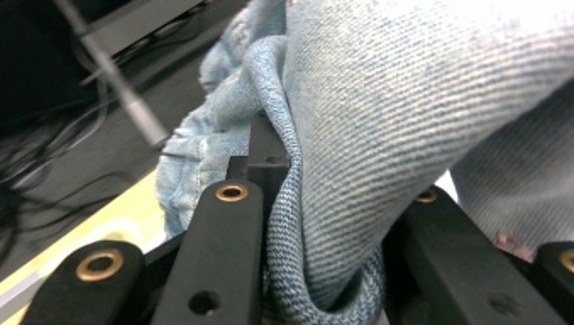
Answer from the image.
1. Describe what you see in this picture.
A black gripper with brass-coloured rings around its holes is closed around a piece of light blue denim, which fills much of the view. Behind it are a pale yellowish surface edge and a dark floor area with black cables and a grey metal bar.
2. Determine whether point [474, 249] is located at a distance greater than 3 centimeters from the camera. Answer yes or no.
yes
3. Relative to point [422, 99], how far back does point [43, 170] sit? No need to be exact. Reply in plain English.
About 144 centimeters further away.
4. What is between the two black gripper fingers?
A bunched fold of light blue denim fabric is between the gripper fingers.
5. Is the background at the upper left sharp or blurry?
Blurry and dark
